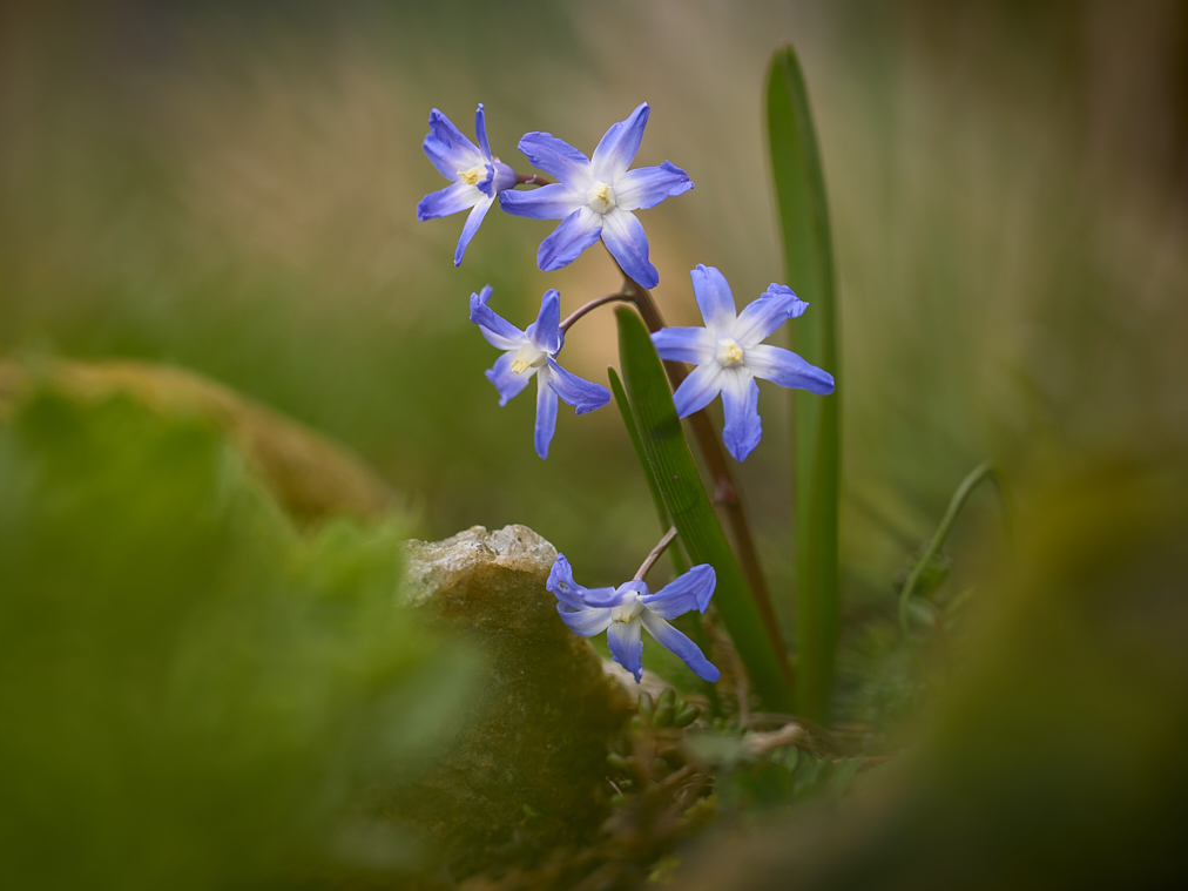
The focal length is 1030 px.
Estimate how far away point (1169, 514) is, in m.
0.10
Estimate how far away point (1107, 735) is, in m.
0.09
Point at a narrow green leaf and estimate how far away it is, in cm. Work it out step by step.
Location: (821, 353)
Edges: (788, 45), (825, 720)
Size in pixels = sqrt((825 - 788)^2 + (720 - 45)^2) = 676 px
Real size ≈ 11.6 cm
Distance from the camera = focal length * real size / size in pixels = 1030 * 11.6 / 676 = 17.7 cm
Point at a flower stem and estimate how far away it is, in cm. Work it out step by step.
Location: (721, 483)
Edges: (616, 263), (790, 679)
Size in pixels = sqrt((790 - 616)^2 + (679 - 263)^2) = 451 px
Real size ≈ 7.4 cm
Distance from the camera = focal length * real size / size in pixels = 1030 * 7.4 / 451 = 16.9 cm
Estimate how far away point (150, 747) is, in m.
0.09
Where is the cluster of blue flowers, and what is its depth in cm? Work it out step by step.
Location: (535, 346)
Edges: (549, 136), (716, 679)
Size in pixels = sqrt((716 - 549)^2 + (679 - 136)^2) = 568 px
Real size ≈ 7.7 cm
Distance from the camera = focal length * real size / size in pixels = 1030 * 7.7 / 568 = 14.0 cm
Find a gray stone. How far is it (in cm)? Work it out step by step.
Location: (517, 708)
Edges: (498, 530), (526, 856)
Size in pixels = sqrt((526 - 498)^2 + (856 - 530)^2) = 327 px
Real size ≈ 4.8 cm
Distance from the camera = focal length * real size / size in pixels = 1030 * 4.8 / 327 = 15.1 cm
